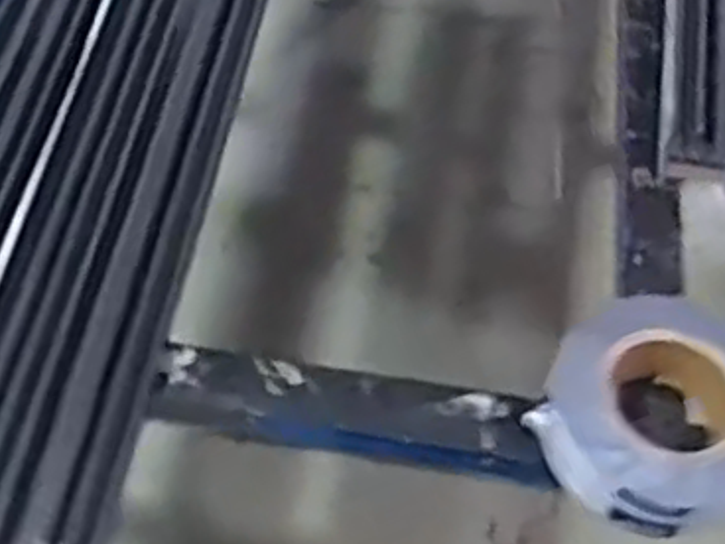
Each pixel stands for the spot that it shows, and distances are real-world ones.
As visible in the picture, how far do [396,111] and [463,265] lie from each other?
0.414m

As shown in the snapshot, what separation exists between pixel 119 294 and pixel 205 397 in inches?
3.62

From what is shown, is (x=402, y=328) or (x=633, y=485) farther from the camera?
(x=402, y=328)

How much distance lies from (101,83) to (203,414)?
0.948 ft

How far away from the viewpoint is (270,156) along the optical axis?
187.2cm

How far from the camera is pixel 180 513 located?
1.568 meters

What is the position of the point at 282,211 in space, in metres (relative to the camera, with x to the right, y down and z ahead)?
(-0.126, -0.094, 1.856)

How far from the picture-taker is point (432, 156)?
6.547 ft

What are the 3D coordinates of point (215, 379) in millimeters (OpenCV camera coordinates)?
(-101, 73, 817)

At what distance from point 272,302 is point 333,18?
665 mm

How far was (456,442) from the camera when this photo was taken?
808 mm

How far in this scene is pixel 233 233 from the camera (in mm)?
1847

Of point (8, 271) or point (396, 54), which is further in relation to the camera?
point (396, 54)

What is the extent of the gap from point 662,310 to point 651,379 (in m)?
0.053

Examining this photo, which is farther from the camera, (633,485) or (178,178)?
(178,178)

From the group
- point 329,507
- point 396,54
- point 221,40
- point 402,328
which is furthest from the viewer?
point 396,54

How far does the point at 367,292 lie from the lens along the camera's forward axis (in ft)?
6.109

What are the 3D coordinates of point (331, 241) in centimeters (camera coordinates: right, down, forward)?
(-4.9, -4.8, 185.3)

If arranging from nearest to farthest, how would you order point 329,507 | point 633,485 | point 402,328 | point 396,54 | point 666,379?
point 633,485
point 666,379
point 329,507
point 402,328
point 396,54

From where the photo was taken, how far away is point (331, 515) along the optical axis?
1.695 m

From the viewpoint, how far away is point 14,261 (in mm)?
830

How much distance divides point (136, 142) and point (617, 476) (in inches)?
16.56

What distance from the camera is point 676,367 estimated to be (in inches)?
32.14
